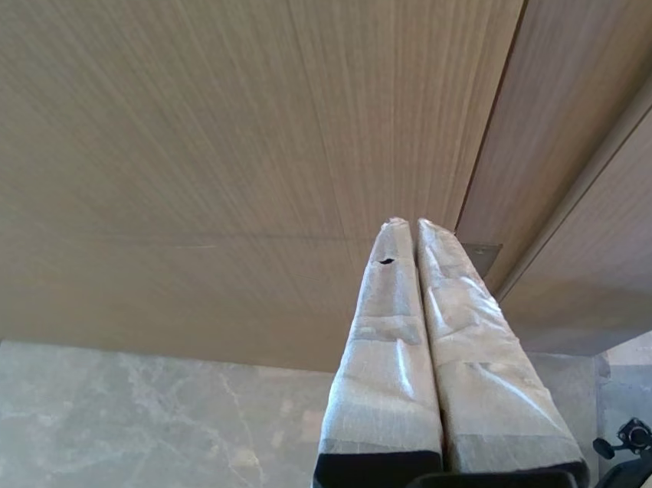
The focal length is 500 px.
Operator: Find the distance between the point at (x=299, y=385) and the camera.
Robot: 0.696 m
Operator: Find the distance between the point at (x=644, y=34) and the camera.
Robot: 0.178 m
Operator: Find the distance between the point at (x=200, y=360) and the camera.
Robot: 0.722 m
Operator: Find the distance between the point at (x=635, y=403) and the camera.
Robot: 0.619 m
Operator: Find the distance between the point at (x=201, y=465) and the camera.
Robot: 0.673 m
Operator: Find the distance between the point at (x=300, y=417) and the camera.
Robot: 0.679 m
